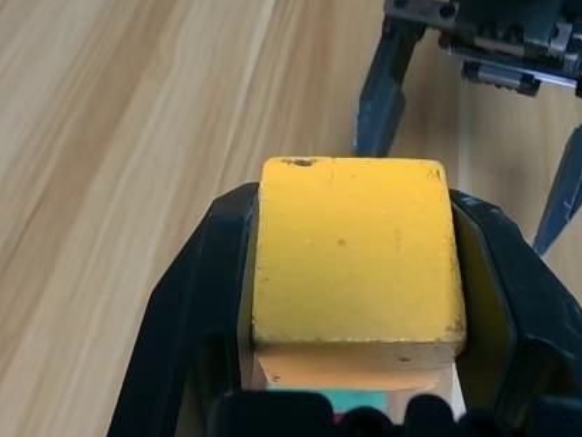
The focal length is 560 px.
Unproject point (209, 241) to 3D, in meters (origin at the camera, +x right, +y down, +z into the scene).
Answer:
(-0.013, 0.004, 0.094)

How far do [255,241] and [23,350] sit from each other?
0.789 feet

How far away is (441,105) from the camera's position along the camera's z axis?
0.34 metres

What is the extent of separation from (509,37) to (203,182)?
18.7 cm

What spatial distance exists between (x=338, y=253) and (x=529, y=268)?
0.102 ft

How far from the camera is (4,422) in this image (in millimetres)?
274

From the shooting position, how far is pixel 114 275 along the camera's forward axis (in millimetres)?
307

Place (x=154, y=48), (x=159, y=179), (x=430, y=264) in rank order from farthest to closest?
(x=154, y=48) → (x=159, y=179) → (x=430, y=264)

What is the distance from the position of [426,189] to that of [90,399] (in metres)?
0.23

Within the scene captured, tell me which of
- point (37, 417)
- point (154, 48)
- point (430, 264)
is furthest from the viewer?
point (154, 48)

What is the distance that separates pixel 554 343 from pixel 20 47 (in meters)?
0.45

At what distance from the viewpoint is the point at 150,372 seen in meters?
0.07

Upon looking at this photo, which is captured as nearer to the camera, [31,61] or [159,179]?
[159,179]

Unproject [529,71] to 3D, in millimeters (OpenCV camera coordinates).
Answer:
(105, -65, 238)

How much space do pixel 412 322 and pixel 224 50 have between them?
0.33 m

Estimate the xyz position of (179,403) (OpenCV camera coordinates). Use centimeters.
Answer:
(-1.3, 2.2, 6.8)

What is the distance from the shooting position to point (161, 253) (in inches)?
12.22

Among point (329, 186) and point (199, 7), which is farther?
point (199, 7)

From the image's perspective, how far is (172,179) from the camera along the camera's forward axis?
1.102ft

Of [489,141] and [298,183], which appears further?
[489,141]

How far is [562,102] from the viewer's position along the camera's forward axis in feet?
1.06

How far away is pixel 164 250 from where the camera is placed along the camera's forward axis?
0.31m

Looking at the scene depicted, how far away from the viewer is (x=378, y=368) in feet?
0.34
